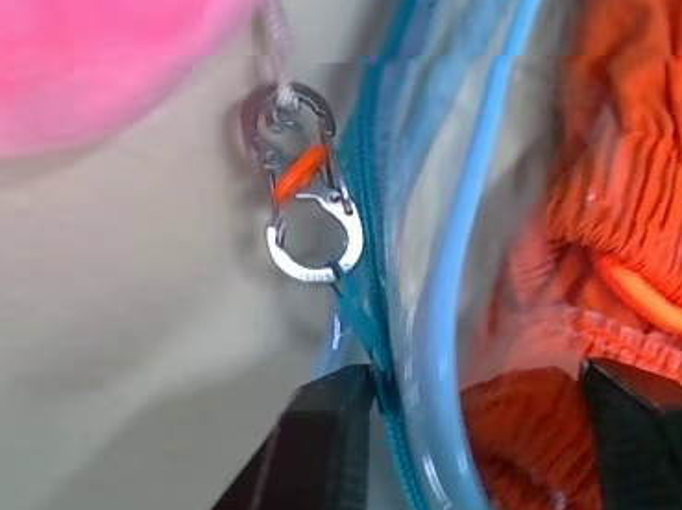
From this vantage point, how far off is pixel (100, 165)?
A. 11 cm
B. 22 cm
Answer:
A
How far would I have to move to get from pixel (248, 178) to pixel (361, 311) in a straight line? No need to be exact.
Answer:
3 cm
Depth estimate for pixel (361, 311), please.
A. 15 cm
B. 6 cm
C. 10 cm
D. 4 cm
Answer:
C
